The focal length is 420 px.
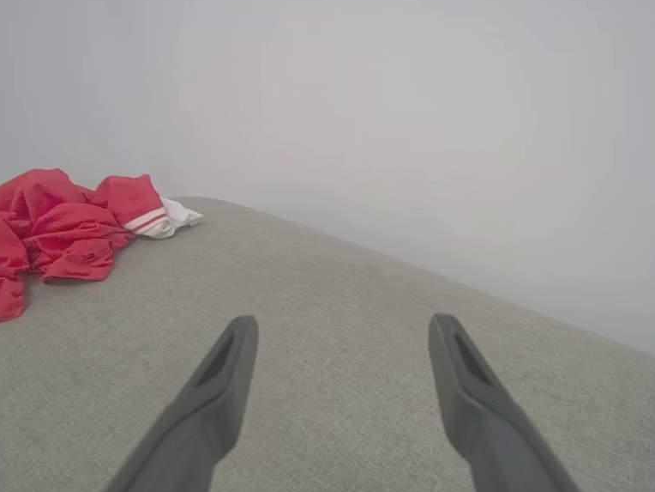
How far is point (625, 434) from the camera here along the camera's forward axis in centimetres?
26.3

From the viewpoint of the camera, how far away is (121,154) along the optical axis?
1016mm

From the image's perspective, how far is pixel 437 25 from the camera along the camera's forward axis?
48.7 cm

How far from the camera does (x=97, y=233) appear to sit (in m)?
0.436

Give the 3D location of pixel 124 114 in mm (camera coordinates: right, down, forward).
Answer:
(-457, -295, 961)

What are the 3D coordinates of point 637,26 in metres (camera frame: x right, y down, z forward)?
(0.288, -0.205, 0.385)

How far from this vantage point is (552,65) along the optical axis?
1.439 ft

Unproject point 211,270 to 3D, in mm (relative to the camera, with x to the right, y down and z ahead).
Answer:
(-118, 25, 431)

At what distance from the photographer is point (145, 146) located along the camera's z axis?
0.948 m

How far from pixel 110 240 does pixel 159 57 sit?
1.702 ft

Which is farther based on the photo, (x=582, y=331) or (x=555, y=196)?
(x=555, y=196)

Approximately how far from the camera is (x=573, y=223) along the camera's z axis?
487 mm

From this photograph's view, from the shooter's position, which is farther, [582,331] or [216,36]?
[216,36]

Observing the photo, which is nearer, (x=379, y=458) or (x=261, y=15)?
(x=379, y=458)

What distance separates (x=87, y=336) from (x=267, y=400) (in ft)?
0.547

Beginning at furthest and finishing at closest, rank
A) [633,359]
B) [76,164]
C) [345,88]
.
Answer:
[76,164]
[345,88]
[633,359]

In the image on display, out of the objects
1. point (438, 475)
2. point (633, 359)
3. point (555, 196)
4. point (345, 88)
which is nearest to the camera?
point (438, 475)

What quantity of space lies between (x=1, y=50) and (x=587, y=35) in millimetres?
939

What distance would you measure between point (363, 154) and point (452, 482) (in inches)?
18.26

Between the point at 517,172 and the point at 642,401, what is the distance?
288 millimetres

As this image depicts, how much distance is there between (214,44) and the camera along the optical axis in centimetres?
70.9

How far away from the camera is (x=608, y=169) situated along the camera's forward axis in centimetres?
44.7

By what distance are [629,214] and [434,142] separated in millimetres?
234
